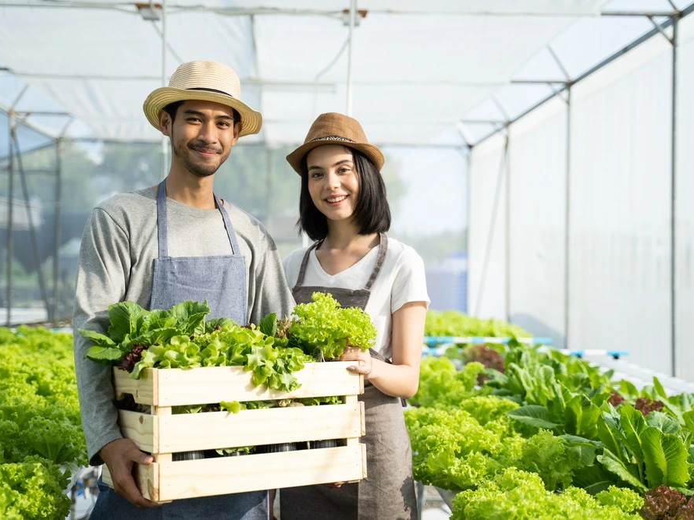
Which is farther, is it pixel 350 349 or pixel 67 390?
pixel 67 390

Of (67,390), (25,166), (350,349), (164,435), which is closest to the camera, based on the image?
(164,435)

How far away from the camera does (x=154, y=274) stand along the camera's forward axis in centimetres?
208

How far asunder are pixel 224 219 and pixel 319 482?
94 centimetres

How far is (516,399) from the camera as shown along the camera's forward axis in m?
3.97

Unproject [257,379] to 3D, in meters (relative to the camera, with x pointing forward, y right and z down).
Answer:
(1.76, -0.24, 0.32)

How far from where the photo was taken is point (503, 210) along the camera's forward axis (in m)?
12.4

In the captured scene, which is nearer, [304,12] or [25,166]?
[304,12]

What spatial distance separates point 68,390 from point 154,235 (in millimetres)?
1783

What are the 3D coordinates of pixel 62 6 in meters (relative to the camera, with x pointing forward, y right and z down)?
(4.90, -2.12, -1.89)

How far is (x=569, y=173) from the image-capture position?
908cm

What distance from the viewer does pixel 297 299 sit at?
2569 millimetres

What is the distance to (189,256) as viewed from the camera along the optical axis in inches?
84.8

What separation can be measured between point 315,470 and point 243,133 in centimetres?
132

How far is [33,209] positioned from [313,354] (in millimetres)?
10572

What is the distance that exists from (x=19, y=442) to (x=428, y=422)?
1.95 metres

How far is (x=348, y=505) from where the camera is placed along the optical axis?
245 centimetres

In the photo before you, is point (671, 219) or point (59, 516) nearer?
point (59, 516)

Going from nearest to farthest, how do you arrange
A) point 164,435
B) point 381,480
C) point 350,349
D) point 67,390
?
point 164,435 → point 350,349 → point 381,480 → point 67,390

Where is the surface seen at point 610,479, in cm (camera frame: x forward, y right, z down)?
(264, 105, 88)

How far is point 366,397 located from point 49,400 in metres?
1.85

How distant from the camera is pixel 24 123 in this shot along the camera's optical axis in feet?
32.7

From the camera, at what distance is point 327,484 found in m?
2.52
